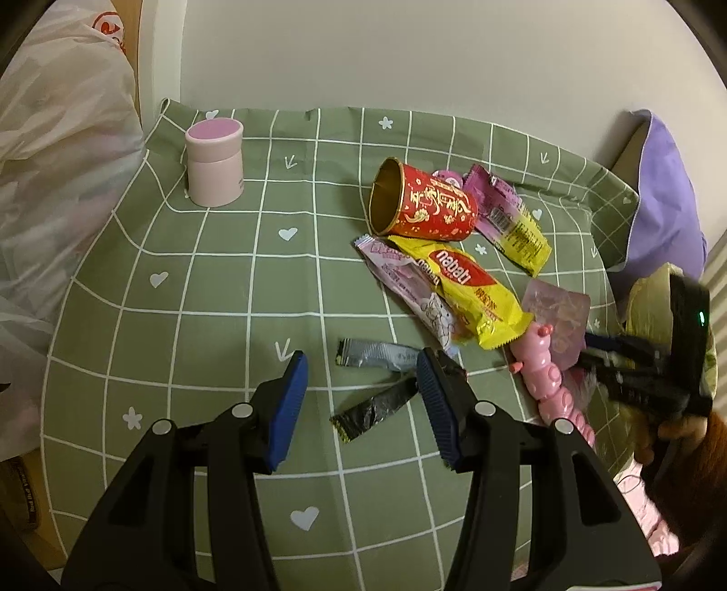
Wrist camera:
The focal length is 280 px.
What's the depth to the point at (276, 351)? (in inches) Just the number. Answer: 6.3
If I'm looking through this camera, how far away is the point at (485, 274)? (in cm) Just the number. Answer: 21.4
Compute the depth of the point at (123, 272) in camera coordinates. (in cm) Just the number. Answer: 14.8
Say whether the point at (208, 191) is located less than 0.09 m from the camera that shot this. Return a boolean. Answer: false
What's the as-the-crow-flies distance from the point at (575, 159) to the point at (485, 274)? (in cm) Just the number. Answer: 22.9
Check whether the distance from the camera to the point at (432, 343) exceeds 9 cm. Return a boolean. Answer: true
